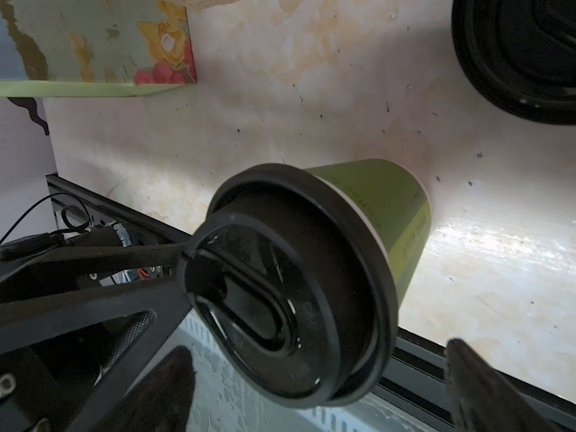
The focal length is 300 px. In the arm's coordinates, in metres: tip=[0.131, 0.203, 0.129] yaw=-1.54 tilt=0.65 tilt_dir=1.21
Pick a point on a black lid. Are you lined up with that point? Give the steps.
Black lid: at (297, 283)
Spot straight below the gripper: (324, 358)
Error right in the image ~ -0.009 m
Error up in the image ~ 0.022 m
Image right, in the arm's axes = (cos(yaw), sin(yaw)) = (cos(-1.54), sin(-1.54)) = (0.031, -1.000)
Image up, in the arm's axes = (-sin(yaw), cos(yaw)) = (1.000, 0.031)
Move = error right * image right + error up * image up = -0.009 * (0.031, -1.000) + 0.022 * (1.000, 0.031) = (0.022, 0.010) m
New position = tip + move = (0.131, 0.203) + (0.022, 0.010) = (0.153, 0.213) m
Length of the move = sqrt(0.022**2 + 0.010**2) = 0.024 m
Lined up (within 0.02 m)? 0.024 >= 0.02, so no
